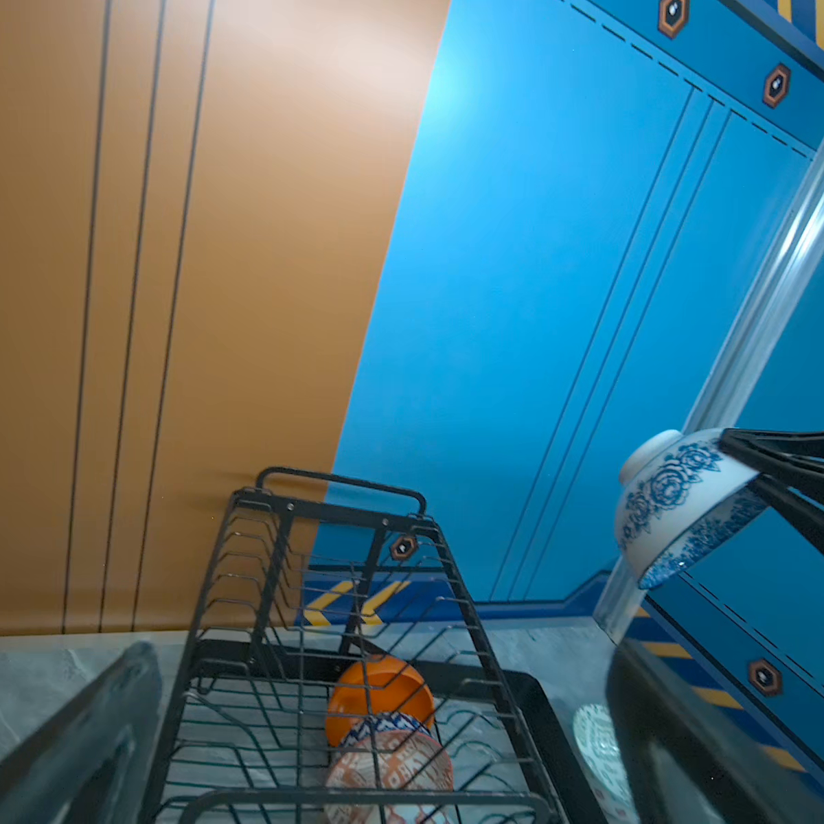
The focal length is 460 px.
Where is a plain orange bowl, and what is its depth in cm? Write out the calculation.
Location: (397, 688)
Opposite edges: (328, 706), (428, 688)
Size in the image = √((428 - 328)² + (706 - 688)²) = 102 px
Actual size ≈ 10.1 cm
Distance from the camera = focal length · actual size / size in the image = 460 · 10.1 / 102 = 45.5 cm
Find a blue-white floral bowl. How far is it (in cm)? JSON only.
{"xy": [689, 502], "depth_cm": 25.0}
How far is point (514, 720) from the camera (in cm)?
28.6
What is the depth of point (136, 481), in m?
0.512
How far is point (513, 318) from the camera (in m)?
0.590
